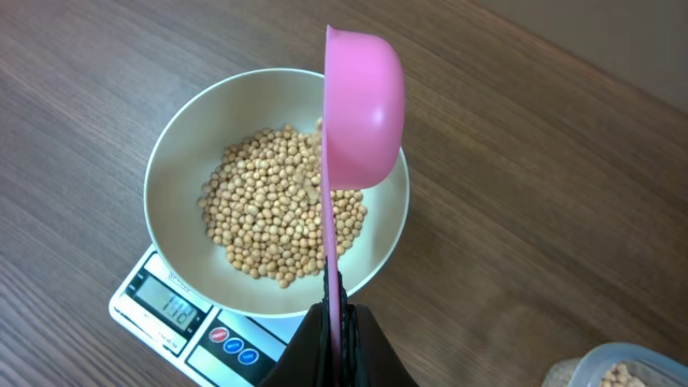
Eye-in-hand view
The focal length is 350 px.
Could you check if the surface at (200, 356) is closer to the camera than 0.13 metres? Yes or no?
No.
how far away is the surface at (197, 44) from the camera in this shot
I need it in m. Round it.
0.37 metres, roughly.
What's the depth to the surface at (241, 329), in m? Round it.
About 0.27 metres.
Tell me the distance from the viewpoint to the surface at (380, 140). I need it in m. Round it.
I'd say 0.12 metres.
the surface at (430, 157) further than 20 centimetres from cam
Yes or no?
Yes.
